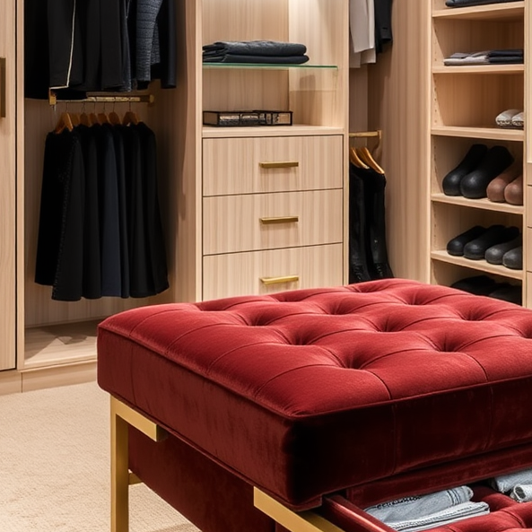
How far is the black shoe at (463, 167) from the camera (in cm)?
456.6
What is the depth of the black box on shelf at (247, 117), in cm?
431.2
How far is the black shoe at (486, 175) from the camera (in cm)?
443.8
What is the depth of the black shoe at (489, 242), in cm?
441.0
